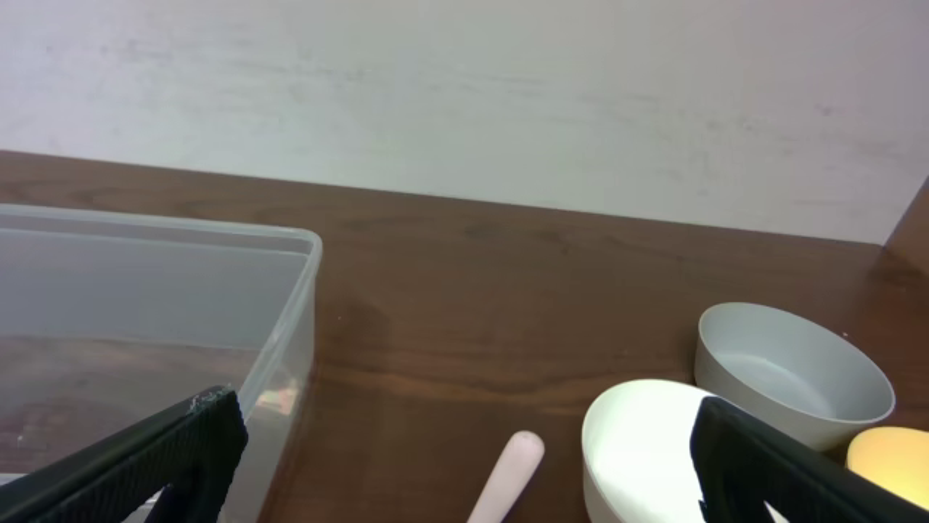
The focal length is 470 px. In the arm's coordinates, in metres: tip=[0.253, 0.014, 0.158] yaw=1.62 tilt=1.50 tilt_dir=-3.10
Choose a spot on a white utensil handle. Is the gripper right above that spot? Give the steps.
White utensil handle: pixel (507, 468)
Going straight down, the gripper lands: below the image
Error right in the image ~ 0.035 m
Error up in the image ~ 0.115 m
Image right, in the arm's axes = (cos(yaw), sin(yaw)) = (cos(1.62), sin(1.62)) = (-0.049, 0.999)
Image up, in the arm's axes = (-sin(yaw), cos(yaw)) = (-0.999, -0.049)
Move = error right * image right + error up * image up = 0.035 * (-0.049, 0.999) + 0.115 * (-0.999, -0.049) = (-0.117, 0.029) m
Goal = tip + move = (0.253, 0.014) + (-0.117, 0.029) = (0.136, 0.043) m
Length of the move = sqrt((-0.117)**2 + 0.029**2) = 0.121 m
Lined up (within 0.02 m)? 0.121 >= 0.02, so no
